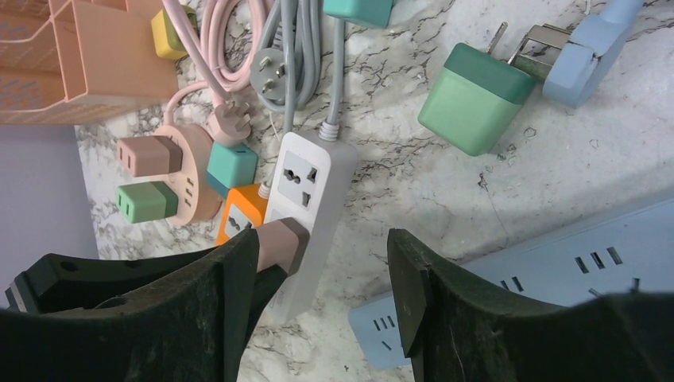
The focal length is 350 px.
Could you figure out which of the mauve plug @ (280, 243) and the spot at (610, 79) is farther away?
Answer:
mauve plug @ (280, 243)
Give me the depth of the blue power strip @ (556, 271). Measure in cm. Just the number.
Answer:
15.8
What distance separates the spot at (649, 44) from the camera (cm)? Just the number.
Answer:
14.7
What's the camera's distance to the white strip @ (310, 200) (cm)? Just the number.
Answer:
24.3
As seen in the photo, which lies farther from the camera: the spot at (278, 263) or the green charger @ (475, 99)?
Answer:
spot at (278, 263)
